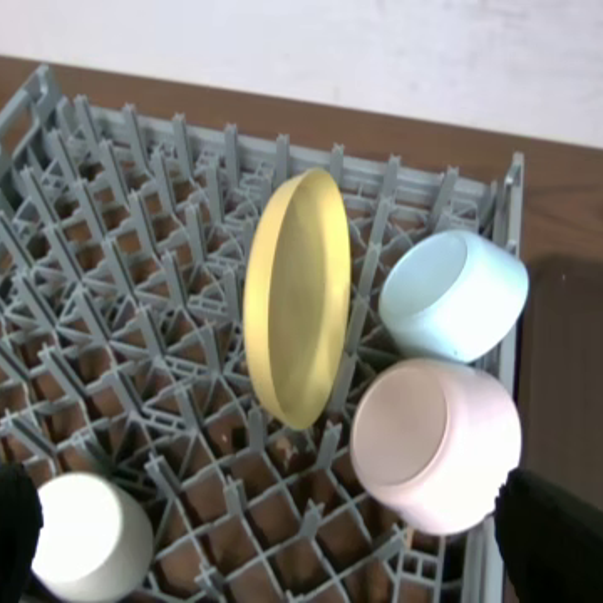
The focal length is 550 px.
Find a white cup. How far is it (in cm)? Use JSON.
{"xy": [454, 290], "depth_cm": 38.6}
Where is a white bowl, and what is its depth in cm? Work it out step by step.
Position in the image: (436, 421)
Endpoints: (396, 510), (472, 368)
Apparent size = √((472 − 396)² + (510 − 368)²) = 161 px
Actual size ≈ 10.5 cm
Depth = focal length × actual size / apparent size = 550 × 10.5 / 161 = 35.9 cm
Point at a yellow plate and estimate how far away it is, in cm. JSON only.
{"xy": [298, 282], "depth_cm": 41.1}
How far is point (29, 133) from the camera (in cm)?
55.9
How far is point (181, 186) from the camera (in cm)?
59.1
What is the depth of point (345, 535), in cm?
40.2
